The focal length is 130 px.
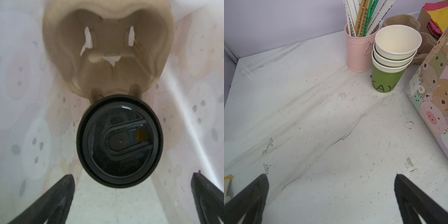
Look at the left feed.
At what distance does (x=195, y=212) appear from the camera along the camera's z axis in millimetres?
284

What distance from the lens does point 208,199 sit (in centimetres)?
6.9

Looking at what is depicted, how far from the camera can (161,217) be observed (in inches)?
12.54

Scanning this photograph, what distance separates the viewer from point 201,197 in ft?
0.244

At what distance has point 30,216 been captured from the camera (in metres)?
0.067

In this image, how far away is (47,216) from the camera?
0.249ft

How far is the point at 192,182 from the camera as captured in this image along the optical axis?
87 millimetres

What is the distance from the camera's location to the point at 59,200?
8.5 cm
